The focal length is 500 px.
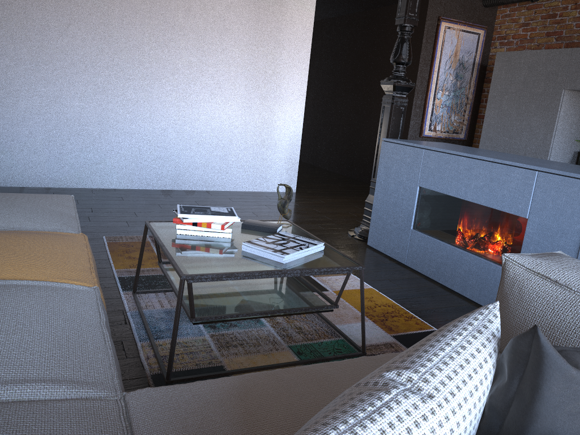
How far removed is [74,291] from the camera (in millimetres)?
1598

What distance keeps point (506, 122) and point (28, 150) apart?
4.90m

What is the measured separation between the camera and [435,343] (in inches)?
27.7

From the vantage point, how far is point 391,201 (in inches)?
143

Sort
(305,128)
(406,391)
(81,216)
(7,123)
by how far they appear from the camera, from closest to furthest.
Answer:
(406,391)
(81,216)
(7,123)
(305,128)

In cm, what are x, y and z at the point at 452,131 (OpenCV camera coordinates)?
(214, -118, 662)

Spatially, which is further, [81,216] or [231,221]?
[81,216]

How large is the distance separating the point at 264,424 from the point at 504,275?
0.90 meters

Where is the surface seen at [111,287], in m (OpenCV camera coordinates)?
(-0.93, 0.35, 2.61)

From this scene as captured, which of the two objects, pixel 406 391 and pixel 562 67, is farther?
pixel 562 67

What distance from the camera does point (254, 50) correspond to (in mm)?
5304

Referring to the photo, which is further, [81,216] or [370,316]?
[81,216]

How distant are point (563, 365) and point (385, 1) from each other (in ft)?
22.0

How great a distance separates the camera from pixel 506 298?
149 cm

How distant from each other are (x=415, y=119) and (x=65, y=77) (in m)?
4.07

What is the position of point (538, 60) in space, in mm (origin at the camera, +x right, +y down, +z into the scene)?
(2548, -1640, 5152)

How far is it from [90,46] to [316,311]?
3.80 meters

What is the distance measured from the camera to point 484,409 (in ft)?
2.39

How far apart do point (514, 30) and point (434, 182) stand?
4.17 metres

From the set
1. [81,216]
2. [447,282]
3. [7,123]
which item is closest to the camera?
[447,282]

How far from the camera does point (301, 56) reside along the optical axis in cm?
554

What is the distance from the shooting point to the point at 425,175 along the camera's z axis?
10.8 ft

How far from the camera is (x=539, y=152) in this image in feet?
16.9
